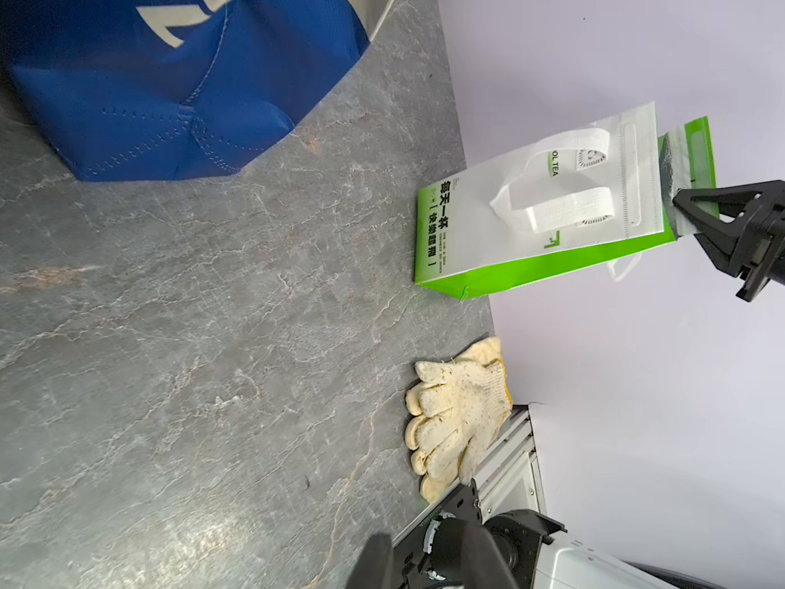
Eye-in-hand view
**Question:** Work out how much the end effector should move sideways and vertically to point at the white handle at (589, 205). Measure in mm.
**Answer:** Right: 152 millimeters, up: 29 millimeters.

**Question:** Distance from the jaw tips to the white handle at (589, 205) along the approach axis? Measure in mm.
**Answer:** 297 millimeters.

